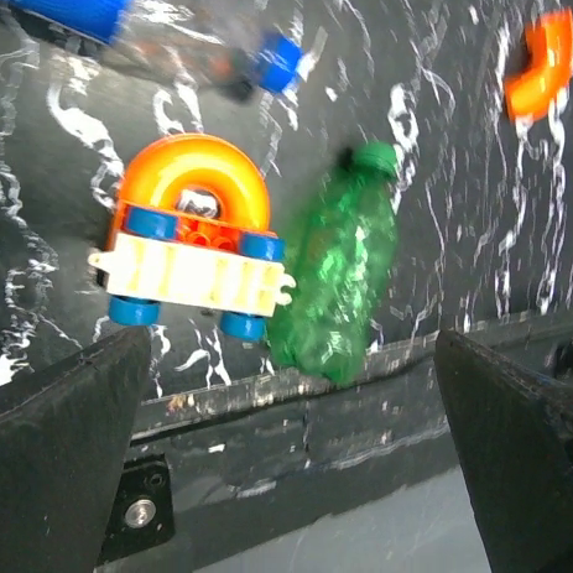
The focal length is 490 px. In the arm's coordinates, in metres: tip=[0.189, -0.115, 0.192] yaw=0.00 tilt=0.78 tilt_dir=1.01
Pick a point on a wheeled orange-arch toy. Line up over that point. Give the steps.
Wheeled orange-arch toy: at (165, 256)
Where the gripper would land: (180, 263)
Error right in the image ~ -0.008 m
Error up in the image ~ 0.004 m
Image right, in the arm's axes = (cos(yaw), sin(yaw)) = (cos(0.00), sin(0.00)) = (1.000, 0.000)
Image up, in the arm's axes = (-sin(yaw), cos(yaw)) = (0.000, 1.000)
Move = error right * image right + error up * image up = -0.008 * (1.000, 0.000) + 0.004 * (0.000, 1.000) = (-0.008, 0.004) m
Target = tip + move = (0.189, -0.115) + (-0.008, 0.004) = (0.181, -0.111) m
Distance to move = sqrt((-0.008)**2 + 0.004**2) = 0.009 m
Lined up before moving (within 0.02 m)? 0.009 < 0.02, so yes
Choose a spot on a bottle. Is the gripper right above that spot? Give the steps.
Bottle: at (340, 244)
Where the gripper would land: (180, 263)
Error right in the image ~ 0.100 m
Error up in the image ~ 0.004 m
Image right, in the arm's axes = (cos(yaw), sin(yaw)) = (cos(0.00), sin(0.00)) = (1.000, 0.000)
Image up, in the arm's axes = (-sin(yaw), cos(yaw)) = (0.000, 1.000)
Move = error right * image right + error up * image up = 0.100 * (1.000, 0.000) + 0.004 * (0.000, 1.000) = (0.100, 0.004) m
Target = tip + move = (0.189, -0.115) + (0.100, 0.004) = (0.289, -0.111) m
Distance to move = sqrt(0.100**2 + 0.004**2) = 0.100 m
Lined up (within 0.02 m)? 0.100 >= 0.02, so no
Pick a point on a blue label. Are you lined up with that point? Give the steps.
Blue label: at (88, 6)
Where the gripper would land: (180, 263)
Error right in the image ~ -0.038 m
Error up in the image ~ 0.119 m
Image right, in the arm's axes = (cos(yaw), sin(yaw)) = (cos(0.00), sin(0.00)) = (1.000, 0.000)
Image up, in the arm's axes = (-sin(yaw), cos(yaw)) = (0.000, 1.000)
Move = error right * image right + error up * image up = -0.038 * (1.000, 0.000) + 0.119 * (0.000, 1.000) = (-0.038, 0.119) m
Target = tip + move = (0.189, -0.115) + (-0.038, 0.119) = (0.151, 0.004) m
Distance to move = sqrt((-0.038)**2 + 0.119**2) = 0.125 m
Lined up (within 0.02 m)? 0.125 >= 0.02, so no
